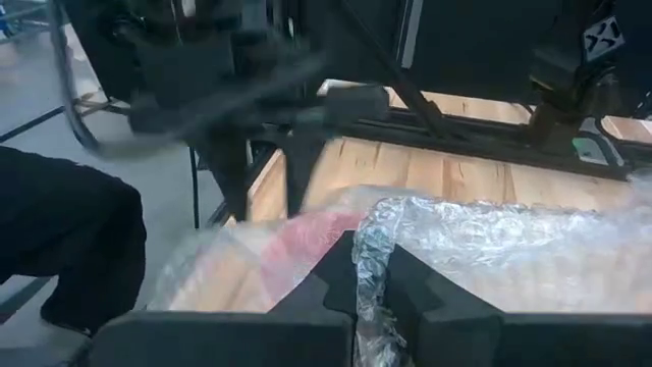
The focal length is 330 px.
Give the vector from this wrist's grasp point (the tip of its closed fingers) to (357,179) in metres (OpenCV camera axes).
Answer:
(0.028, -0.025, 0.312)

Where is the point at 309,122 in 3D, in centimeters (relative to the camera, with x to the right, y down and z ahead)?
(-1.1, -3.9, 20.9)

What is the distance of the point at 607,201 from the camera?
391 millimetres

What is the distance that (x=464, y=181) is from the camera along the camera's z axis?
418 mm

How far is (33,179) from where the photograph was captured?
581 millimetres

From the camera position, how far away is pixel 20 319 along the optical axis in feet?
2.907

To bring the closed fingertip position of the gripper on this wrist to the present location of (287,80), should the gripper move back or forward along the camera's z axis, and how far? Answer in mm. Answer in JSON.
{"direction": "forward", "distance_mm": 96}

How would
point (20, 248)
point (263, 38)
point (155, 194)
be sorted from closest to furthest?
point (263, 38)
point (20, 248)
point (155, 194)

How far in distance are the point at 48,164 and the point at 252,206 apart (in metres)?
0.504

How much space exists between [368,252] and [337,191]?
31.6cm

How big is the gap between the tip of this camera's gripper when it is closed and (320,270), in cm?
3.7

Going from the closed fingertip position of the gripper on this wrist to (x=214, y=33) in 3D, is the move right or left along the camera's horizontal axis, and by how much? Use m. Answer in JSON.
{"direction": "left", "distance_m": 0.066}

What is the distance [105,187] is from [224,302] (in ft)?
1.653

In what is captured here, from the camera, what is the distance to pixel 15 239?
1.801 ft

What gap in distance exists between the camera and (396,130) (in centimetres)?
47.6

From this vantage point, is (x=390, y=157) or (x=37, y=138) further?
(x=37, y=138)

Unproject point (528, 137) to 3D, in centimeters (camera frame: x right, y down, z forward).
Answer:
(27.5, -6.5, 44.7)

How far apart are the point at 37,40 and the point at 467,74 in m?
3.373

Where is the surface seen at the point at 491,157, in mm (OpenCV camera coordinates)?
(225, -37, 449)

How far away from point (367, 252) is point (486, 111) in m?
0.534

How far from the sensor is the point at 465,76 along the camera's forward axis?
1168 mm

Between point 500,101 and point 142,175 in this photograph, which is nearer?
point 500,101

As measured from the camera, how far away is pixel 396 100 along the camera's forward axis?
21.53 inches

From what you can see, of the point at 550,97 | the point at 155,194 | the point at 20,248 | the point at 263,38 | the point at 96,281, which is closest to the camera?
the point at 263,38

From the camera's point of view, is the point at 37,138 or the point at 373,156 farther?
the point at 37,138

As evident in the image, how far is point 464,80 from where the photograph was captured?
46.33 inches

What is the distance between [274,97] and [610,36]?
370 mm
